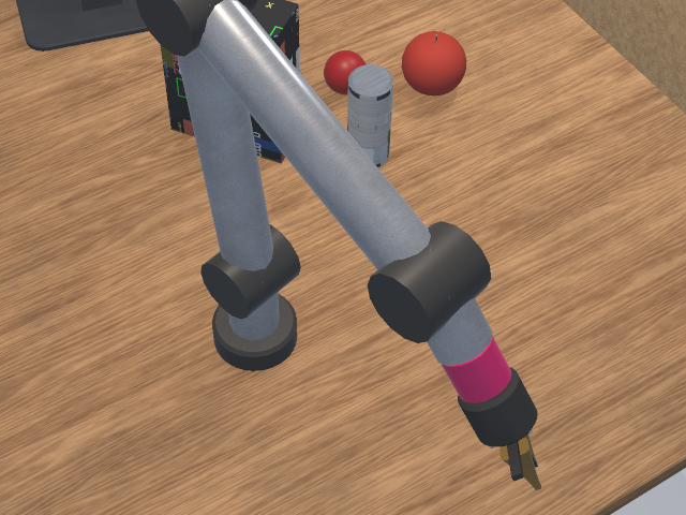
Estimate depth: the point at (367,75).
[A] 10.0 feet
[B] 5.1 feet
B

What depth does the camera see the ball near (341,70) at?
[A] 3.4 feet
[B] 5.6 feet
B

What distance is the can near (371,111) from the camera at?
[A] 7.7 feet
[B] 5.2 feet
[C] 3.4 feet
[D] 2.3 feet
B

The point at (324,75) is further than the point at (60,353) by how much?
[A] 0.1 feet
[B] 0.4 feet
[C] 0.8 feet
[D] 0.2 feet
C

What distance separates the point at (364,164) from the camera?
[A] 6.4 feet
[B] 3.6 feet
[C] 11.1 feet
B

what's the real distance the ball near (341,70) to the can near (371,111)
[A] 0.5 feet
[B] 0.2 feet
A

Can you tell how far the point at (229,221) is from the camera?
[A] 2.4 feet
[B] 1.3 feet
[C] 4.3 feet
C

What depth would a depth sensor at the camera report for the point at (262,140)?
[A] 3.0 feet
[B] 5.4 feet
B

